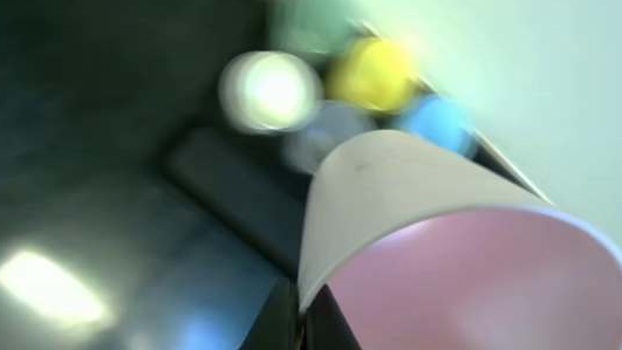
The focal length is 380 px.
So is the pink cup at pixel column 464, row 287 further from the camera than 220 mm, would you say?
No.
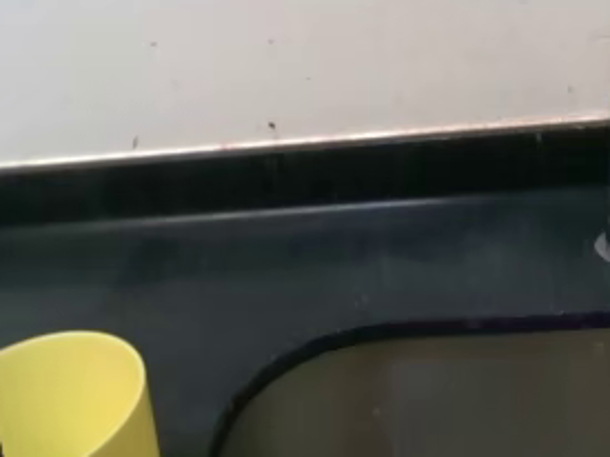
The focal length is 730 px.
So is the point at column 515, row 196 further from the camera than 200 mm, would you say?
Yes.
